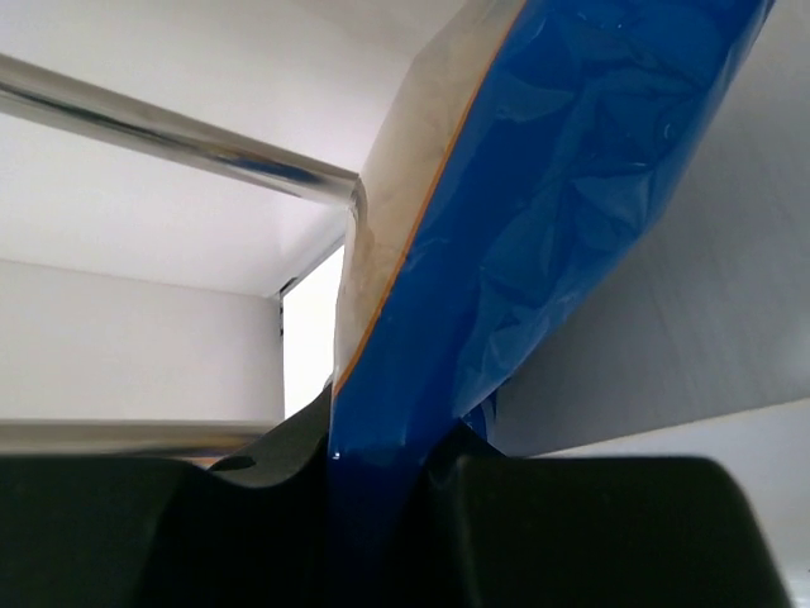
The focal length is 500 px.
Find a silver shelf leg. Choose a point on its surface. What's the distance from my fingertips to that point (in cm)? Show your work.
Where the fingertips would meet: at (384, 364), depth ≈ 14.9 cm
Silver shelf leg: at (177, 134), depth ≈ 25.3 cm
Forward = object depth - fingertip depth = 25.3 - 14.9 = 10.4 cm
Right of the fingertips ≈ -11.1 cm
Down from the fingertips ≈ -10.6 cm
Straight-line distance = √(forward² + right² + down²) = √(10.4² + (-11.1)² + (-10.6)²) = 18.5 cm
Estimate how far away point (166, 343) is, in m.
0.564
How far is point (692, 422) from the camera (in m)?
0.153
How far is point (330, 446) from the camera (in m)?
0.074
